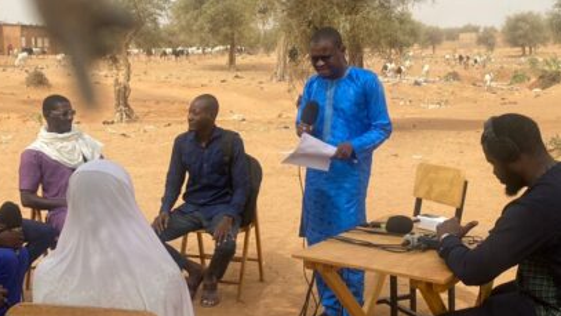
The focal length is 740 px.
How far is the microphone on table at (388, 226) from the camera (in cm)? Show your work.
Edges: (364, 225), (414, 225)
Actual span ≈ 26.6 cm
Span in pixels = 414 - 364 = 50 px
Depth = focal length × actual span / span in pixels = 740 × 26.6 / 50 = 393.7 cm
